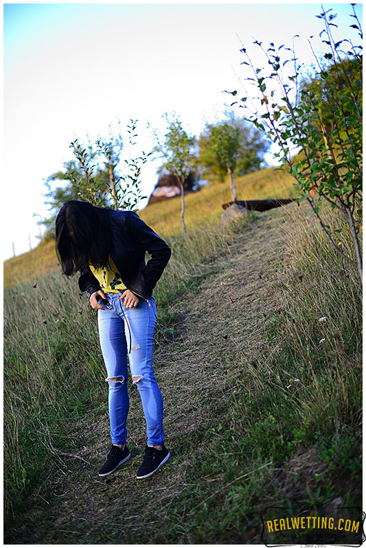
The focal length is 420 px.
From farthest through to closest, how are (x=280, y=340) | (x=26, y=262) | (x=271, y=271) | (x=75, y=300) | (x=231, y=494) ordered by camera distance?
(x=26, y=262) > (x=75, y=300) > (x=271, y=271) > (x=280, y=340) > (x=231, y=494)

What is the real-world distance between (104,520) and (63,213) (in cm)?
212

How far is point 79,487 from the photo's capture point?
3.44m

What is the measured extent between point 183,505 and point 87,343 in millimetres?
3180

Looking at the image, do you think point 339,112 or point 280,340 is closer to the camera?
point 339,112

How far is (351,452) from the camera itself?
8.13ft

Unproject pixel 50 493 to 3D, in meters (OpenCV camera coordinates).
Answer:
(-1.08, 1.79, 3.46)

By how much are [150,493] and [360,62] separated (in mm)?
3310

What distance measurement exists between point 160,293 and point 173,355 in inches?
75.9

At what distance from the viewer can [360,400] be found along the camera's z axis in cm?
275

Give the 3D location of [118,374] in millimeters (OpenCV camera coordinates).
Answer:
(-485, 754, 3184)

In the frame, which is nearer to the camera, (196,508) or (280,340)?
(196,508)

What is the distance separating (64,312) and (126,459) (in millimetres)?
3978

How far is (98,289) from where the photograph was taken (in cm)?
317

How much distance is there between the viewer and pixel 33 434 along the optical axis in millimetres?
4266

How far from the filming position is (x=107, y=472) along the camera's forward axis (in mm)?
3357

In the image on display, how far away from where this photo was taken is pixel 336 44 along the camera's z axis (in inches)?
111

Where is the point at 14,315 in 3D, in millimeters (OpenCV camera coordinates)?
(-3394, 842, 8508)

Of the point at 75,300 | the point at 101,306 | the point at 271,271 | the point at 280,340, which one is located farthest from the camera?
the point at 75,300

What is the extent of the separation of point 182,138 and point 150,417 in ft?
29.7

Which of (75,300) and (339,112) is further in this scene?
(75,300)

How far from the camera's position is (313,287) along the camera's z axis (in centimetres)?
446

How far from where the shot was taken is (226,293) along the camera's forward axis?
6.03m
